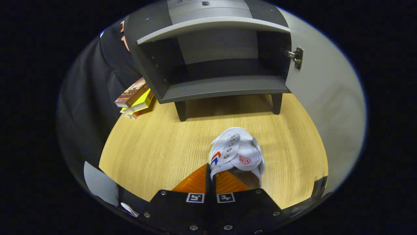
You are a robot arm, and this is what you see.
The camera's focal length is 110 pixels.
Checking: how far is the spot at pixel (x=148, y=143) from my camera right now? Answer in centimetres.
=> 30.5 centimetres
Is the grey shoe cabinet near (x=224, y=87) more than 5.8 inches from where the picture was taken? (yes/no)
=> Yes
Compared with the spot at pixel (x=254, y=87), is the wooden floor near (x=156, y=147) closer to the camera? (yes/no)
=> No
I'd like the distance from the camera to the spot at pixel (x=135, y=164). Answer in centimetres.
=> 25.9 centimetres
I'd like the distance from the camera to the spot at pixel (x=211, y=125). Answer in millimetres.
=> 304 millimetres
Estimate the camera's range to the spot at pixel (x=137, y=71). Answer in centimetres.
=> 51.9 centimetres
